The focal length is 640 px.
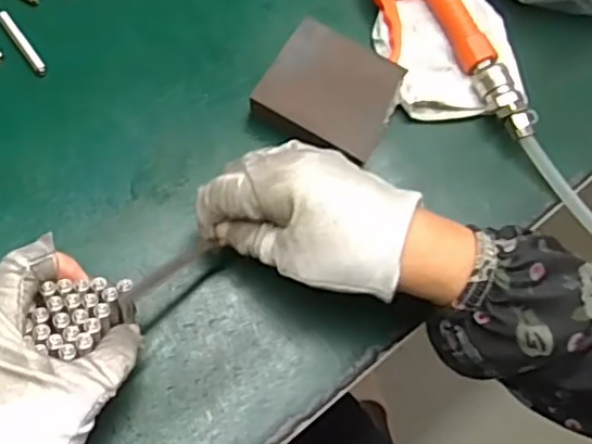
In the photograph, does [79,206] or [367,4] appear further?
[367,4]

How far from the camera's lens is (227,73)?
1.396 feet

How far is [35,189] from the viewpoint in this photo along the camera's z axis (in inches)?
14.62

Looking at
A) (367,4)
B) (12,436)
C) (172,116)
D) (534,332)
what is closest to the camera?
(12,436)

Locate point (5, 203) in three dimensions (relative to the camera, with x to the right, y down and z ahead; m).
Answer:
(-0.174, -0.011, 0.366)

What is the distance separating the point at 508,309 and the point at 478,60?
0.19 m

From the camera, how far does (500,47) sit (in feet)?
1.45

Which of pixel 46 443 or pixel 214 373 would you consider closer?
pixel 46 443

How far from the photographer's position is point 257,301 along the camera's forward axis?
14.57 inches

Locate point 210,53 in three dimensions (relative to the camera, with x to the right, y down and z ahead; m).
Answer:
(-0.061, -0.118, 0.432)

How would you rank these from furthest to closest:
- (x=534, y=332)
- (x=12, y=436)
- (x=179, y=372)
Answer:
(x=179, y=372) → (x=534, y=332) → (x=12, y=436)

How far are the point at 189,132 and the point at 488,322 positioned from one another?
20.5cm

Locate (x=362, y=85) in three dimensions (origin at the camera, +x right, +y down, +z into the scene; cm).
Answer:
(4.0, -8.5, 39.1)

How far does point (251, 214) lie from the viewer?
317 millimetres

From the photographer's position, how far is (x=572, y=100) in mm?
488

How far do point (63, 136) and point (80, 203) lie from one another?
0.05 meters

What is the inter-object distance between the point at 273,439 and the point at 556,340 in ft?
0.47

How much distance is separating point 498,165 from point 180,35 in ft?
0.76

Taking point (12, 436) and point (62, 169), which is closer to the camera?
point (12, 436)

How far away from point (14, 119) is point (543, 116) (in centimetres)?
37.6

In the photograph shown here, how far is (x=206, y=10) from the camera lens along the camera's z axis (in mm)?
446

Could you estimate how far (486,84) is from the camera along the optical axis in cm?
42.6

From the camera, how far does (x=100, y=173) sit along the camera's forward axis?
38.1 cm
